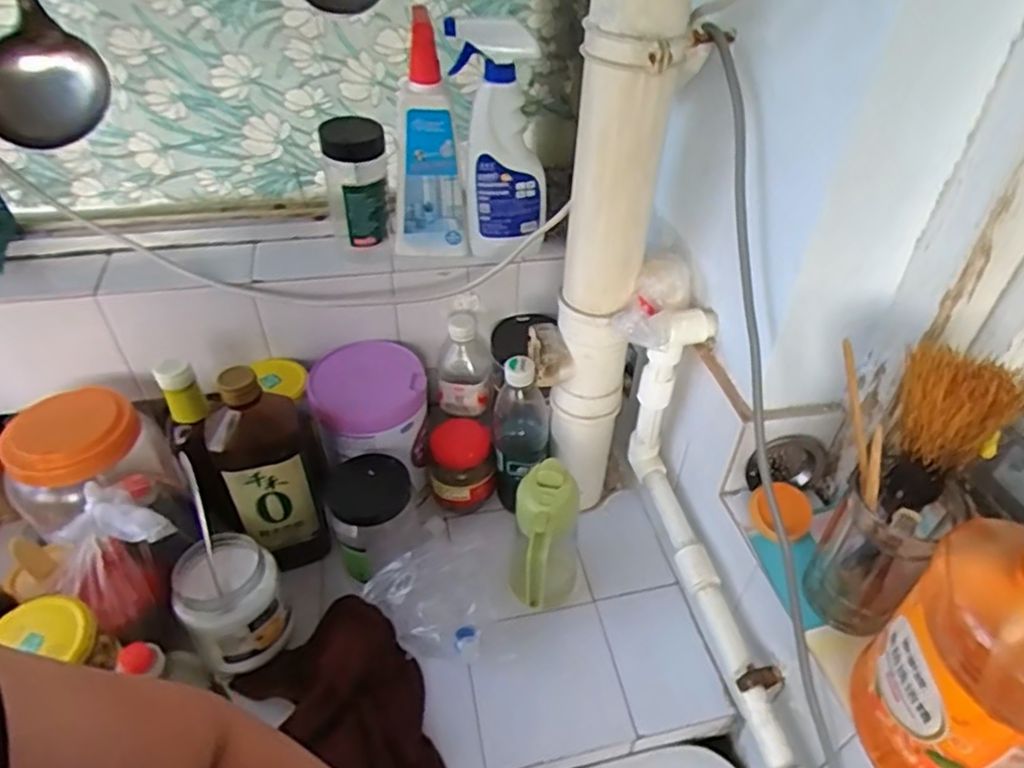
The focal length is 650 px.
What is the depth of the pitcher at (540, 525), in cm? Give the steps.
Opposite edges: (551, 458), (541, 610)
Real size: about 16.0 cm
Size in pixels = sqrt((551 - 541)^2 + (610 - 458)^2) = 152 px
Distance from the camera = focal length * real size / size in pixels = 650 * 16.0 / 152 = 68.4 cm
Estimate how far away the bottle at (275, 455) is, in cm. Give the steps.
Opposite edges: (253, 369), (275, 557)
Real size: about 20.2 cm
Size in pixels = sqrt((275 - 253)^2 + (557 - 369)^2) = 189 px
Distance from the camera = focal length * real size / size in pixels = 650 * 20.2 / 189 = 69.5 cm
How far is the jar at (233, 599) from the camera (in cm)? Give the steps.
Opposite edges: (229, 533), (229, 677)
Real size: about 14.3 cm
Size in pixels = 677 - 533 = 144 px
Distance from the camera = focal length * real size / size in pixels = 650 * 14.3 / 144 = 64.5 cm
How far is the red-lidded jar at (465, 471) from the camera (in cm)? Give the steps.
Opposite edges: (461, 417), (461, 514)
Real size: about 12.0 cm
Size in pixels = 514 - 417 = 97 px
Distance from the camera = focal length * real size / size in pixels = 650 * 12.0 / 97 = 80.4 cm
